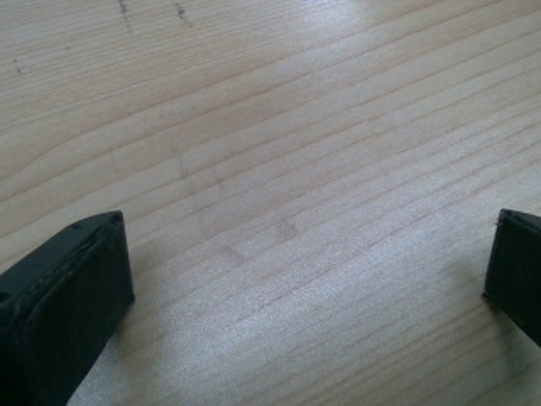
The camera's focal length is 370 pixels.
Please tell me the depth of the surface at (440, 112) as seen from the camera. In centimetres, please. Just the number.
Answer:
12.2
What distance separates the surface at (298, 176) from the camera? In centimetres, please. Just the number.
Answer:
11.2
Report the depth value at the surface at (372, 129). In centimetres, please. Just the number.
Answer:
12.0
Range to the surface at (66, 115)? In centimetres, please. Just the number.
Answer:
12.3
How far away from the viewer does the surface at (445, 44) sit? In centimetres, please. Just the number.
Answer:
13.7
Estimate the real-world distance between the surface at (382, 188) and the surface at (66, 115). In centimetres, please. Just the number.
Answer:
10.6
